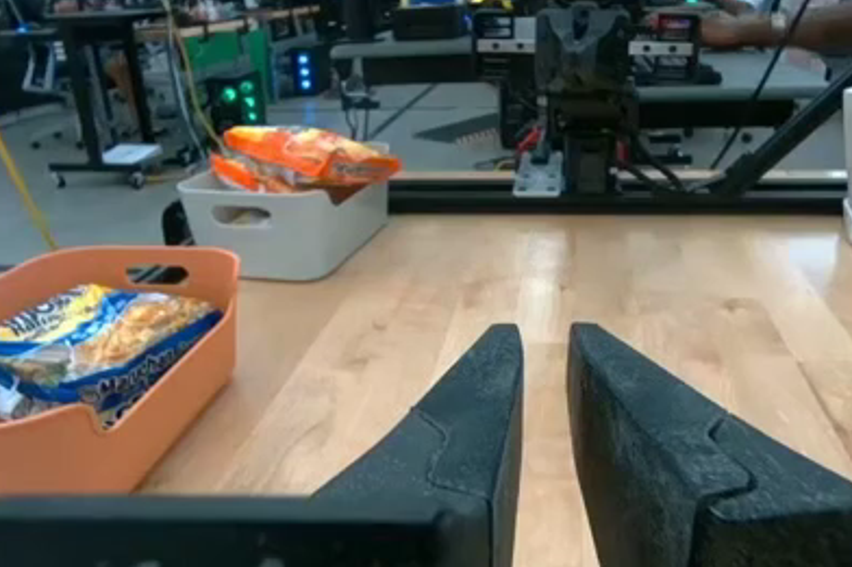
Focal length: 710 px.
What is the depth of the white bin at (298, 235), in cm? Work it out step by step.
Real size ≈ 16.7 cm
Edges: (189, 222), (374, 234)
Apparent size = √((374 − 189)² + (234 − 222)²) = 185 px
Depth = focal length × real size ÷ apparent size = 710 × 16.7 ÷ 185 = 64.1 cm
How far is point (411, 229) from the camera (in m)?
0.727
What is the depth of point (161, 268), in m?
0.473
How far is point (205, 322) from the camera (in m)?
0.424
